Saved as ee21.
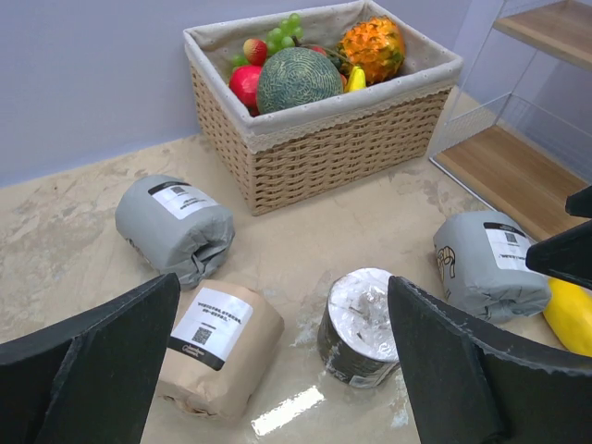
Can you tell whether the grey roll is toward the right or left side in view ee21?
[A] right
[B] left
[B]
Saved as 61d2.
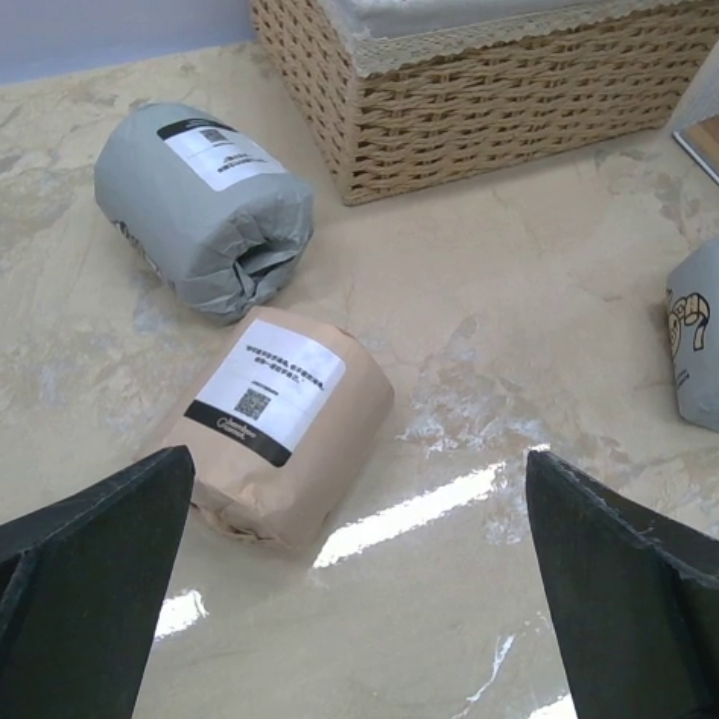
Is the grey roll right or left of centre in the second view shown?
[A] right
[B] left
[B]
